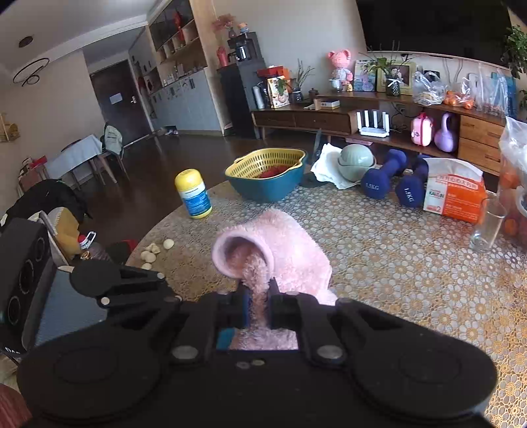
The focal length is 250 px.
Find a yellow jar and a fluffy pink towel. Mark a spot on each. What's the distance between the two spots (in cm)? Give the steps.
Yellow jar: pixel (189, 183), depth ≈ 52.1 cm
Fluffy pink towel: pixel (266, 247), depth ≈ 13.4 cm
Gap across the image ≈ 18.6 cm
Depth gap = 52.1 - 13.4 = 38.7 cm
Straight-line distance = √(gap across the image² + depth gap²) = √(18.6² + 38.7²) = 42.9 cm
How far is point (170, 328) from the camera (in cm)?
7.6
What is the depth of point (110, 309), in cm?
15.8
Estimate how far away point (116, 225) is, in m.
1.878
